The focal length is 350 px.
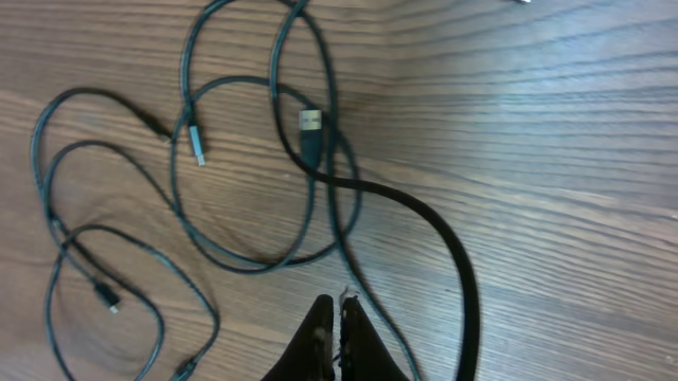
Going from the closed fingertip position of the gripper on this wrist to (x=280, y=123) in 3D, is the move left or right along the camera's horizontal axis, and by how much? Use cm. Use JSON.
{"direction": "left", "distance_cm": 4.0}

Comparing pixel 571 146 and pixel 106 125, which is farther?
pixel 106 125

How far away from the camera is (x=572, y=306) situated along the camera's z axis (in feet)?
0.723

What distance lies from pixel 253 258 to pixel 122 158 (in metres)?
0.138

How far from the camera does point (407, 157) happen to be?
0.222 m

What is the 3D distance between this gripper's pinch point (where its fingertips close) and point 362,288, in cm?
16.7

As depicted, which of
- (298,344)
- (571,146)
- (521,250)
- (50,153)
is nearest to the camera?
(298,344)

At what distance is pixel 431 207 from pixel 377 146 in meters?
0.054

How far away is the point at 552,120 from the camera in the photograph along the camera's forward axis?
0.194 m

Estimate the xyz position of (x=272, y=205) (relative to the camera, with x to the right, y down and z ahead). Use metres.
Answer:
(-0.050, 0.011, 0.258)

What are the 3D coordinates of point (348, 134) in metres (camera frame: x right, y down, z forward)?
(0.005, -0.037, 0.228)

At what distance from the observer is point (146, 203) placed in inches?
11.42

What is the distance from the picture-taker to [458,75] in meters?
0.201

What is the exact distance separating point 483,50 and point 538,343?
0.197 m

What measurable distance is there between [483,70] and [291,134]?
0.416 ft

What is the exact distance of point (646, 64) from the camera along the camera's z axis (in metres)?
0.176

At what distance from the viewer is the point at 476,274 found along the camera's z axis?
23.2 cm

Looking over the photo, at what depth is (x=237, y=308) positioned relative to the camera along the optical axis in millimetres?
297

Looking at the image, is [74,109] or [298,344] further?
[74,109]

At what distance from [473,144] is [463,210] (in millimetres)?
43

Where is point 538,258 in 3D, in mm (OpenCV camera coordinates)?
(127, 43, 218)

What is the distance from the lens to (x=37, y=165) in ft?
1.018

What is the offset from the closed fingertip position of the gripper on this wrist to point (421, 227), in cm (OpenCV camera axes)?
(5.6, -1.0, 13.7)

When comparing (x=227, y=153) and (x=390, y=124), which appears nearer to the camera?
(x=390, y=124)

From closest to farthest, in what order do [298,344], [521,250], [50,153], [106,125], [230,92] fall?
1. [298,344]
2. [521,250]
3. [230,92]
4. [106,125]
5. [50,153]

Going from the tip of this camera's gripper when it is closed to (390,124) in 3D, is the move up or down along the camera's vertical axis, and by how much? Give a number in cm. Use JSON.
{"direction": "up", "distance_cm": 7.6}

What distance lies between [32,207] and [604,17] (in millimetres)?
472
